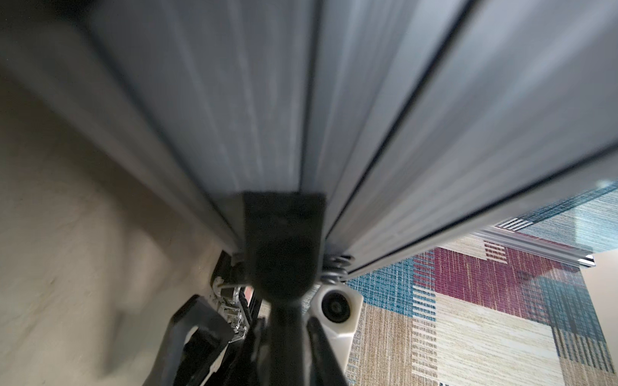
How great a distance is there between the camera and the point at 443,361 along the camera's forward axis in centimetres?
68.5

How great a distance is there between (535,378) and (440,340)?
0.210m

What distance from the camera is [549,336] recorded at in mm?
720

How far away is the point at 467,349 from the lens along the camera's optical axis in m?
0.695

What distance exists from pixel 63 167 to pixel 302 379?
105mm

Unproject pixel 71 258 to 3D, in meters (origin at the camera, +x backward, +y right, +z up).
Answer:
(-0.100, -0.100, -0.026)

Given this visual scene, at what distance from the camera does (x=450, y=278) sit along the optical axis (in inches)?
30.46

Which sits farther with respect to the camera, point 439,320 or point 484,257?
point 484,257

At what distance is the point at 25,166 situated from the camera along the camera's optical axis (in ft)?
0.244

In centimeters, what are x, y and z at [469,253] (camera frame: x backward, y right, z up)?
(-80.8, 47.0, -16.4)

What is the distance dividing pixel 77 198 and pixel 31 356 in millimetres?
60

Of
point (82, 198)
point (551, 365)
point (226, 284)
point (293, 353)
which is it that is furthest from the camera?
point (551, 365)

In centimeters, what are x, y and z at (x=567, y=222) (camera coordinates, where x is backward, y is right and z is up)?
(-73.3, 66.7, -7.1)

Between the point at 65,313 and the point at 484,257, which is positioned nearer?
the point at 65,313

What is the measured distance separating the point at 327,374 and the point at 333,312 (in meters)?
0.142

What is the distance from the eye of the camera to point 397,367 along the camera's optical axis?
675 mm

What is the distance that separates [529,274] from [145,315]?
965 millimetres

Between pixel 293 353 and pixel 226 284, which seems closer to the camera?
pixel 293 353

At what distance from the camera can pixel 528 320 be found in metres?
0.732

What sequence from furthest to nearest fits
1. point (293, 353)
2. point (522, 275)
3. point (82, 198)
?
point (522, 275), point (82, 198), point (293, 353)

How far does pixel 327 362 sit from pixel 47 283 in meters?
0.109

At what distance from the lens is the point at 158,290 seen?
0.178 m

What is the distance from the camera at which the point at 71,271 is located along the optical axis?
101mm
